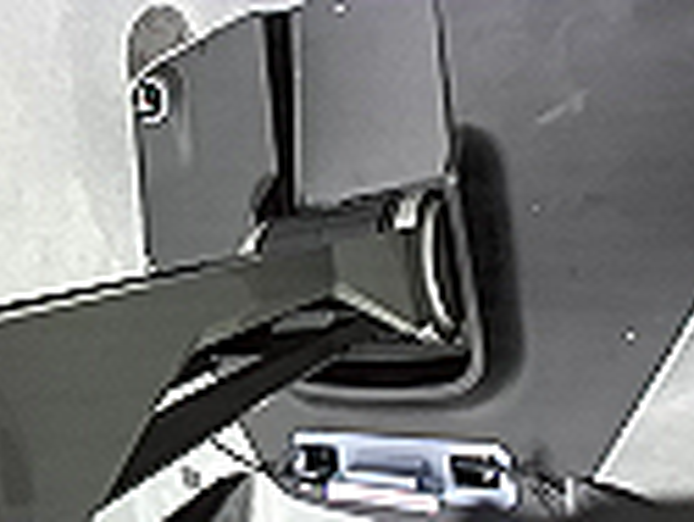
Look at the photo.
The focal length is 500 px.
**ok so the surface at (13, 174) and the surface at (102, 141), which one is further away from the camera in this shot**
the surface at (13, 174)

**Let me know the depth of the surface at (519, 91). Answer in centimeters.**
around 40.3 cm

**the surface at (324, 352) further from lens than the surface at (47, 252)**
no

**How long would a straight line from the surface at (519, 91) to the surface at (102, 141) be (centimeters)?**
around 95.8 cm

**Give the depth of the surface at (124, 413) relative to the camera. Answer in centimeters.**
around 16.4 cm

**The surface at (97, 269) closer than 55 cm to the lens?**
no

